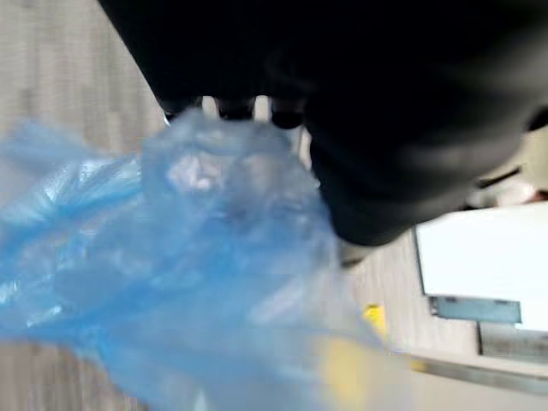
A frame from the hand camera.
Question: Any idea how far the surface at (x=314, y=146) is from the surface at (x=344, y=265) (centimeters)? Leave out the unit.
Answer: 7

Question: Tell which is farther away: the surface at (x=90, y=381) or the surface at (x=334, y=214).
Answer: surface at (x=90, y=381)

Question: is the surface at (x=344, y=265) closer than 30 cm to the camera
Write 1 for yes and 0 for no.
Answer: 1

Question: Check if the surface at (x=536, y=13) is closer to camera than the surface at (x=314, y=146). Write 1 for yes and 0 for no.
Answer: 1

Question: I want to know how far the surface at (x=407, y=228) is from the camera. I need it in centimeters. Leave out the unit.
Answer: 9

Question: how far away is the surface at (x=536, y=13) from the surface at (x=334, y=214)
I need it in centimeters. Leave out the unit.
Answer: 7

